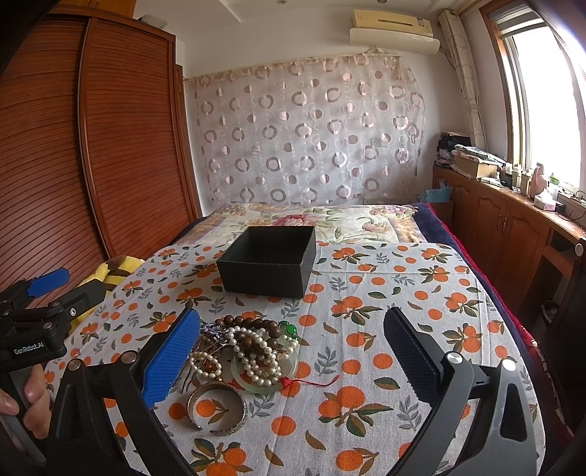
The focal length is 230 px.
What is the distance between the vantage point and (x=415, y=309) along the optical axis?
0.849 ft

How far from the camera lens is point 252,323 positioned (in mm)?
257

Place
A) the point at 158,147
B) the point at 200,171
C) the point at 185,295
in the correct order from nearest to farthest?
the point at 185,295, the point at 158,147, the point at 200,171

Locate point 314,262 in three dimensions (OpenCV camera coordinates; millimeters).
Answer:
(40, 27, 392)

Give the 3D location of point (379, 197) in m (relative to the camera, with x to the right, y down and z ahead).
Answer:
(0.864, -0.486, 2.058)

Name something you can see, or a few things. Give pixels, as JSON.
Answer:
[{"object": "red cord", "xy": [311, 382]}, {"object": "orange-print cloth", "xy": [381, 309]}, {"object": "metal bangle", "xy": [216, 406]}, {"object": "open black box", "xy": [267, 263]}]

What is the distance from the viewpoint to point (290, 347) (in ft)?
0.70

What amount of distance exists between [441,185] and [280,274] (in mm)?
2001

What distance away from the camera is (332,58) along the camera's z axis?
152.3 centimetres

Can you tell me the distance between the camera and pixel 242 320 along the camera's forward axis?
26.8 centimetres

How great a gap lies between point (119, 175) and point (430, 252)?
1.18m

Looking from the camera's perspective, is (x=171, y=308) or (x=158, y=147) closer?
(x=171, y=308)

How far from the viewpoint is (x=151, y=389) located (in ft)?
0.19

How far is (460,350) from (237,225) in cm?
125.4

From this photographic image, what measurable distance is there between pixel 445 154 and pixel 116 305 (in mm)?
2387

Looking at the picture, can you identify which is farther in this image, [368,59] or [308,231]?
[368,59]

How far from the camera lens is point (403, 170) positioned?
1.88m

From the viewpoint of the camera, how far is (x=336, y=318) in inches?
10.61
